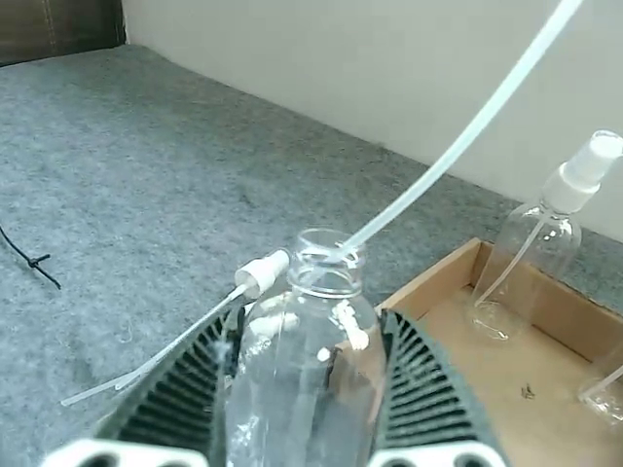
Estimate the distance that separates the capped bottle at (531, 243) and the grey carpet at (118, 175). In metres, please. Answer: 0.339
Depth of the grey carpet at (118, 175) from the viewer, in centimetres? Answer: 39.4
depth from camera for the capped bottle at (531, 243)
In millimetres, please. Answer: 251
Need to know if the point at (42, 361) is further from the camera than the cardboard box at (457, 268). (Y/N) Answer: N
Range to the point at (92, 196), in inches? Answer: 14.4
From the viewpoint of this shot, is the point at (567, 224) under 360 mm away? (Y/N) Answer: Y
